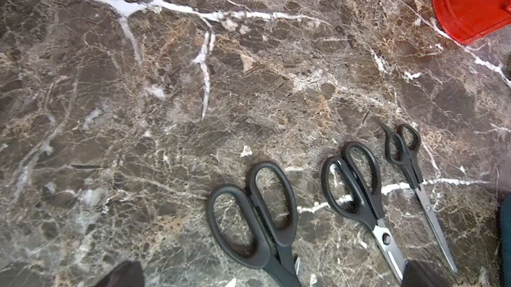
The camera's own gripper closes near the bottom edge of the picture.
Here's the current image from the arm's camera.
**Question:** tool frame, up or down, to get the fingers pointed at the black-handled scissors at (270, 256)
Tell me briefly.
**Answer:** Move down.

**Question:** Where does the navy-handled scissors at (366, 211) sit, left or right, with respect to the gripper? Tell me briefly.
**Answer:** Easy: right.

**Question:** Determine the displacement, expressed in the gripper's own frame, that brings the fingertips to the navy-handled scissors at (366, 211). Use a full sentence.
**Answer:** Shift 8.7 centimetres to the right, 9.5 centimetres down and 12.6 centimetres forward.

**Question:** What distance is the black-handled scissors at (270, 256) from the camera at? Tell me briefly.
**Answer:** Depth: 21.4 centimetres.

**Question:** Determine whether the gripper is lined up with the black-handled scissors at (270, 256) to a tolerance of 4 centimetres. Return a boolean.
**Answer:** false

